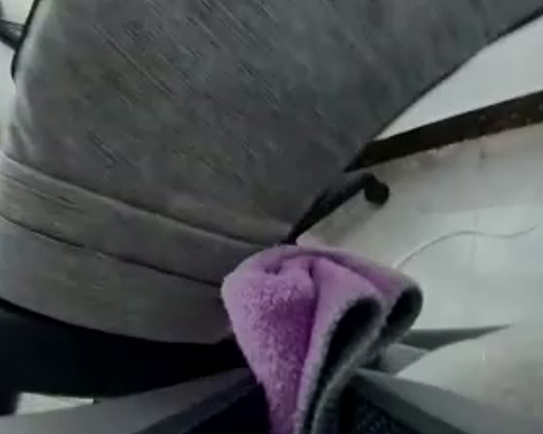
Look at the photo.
> Estimate depth: the folded purple cloth at pixel (298, 320).
[a] 2 in [b] 4 in
b
> Distance of the point at (516, 242) from the lens?
[a] 41 in [b] 91 in [c] 9 in [d] 19 in
d
> For this image, determine the depth of the point at (528, 92).
[a] 18 in [b] 32 in [c] 11 in
a
> nearer the camera? the point at (189, 392) or the point at (329, 218)
[a] the point at (329, 218) [b] the point at (189, 392)
b
> Depth comparison between the point at (329, 380) and the point at (434, 148): which is farther?
[a] the point at (434, 148) [b] the point at (329, 380)
a
> In the actual world, the point at (329, 380) is how far from the folded purple cloth at pixel (298, 320)?
[a] 1 in [b] 2 in
a
> How far from the camera would you say the point at (495, 82) is?
[a] 20 in [b] 42 in [c] 92 in
a
